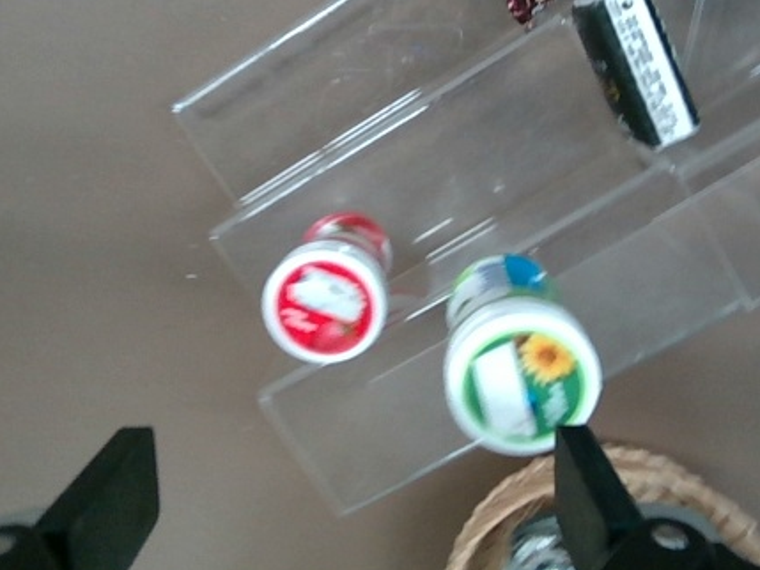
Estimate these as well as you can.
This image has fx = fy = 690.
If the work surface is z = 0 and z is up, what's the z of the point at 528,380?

It's 9.2 in up.

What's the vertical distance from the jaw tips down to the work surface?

The drop is 12.7 in.

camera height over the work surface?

It's 18.2 in up.

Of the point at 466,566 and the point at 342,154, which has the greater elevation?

It's the point at 466,566.

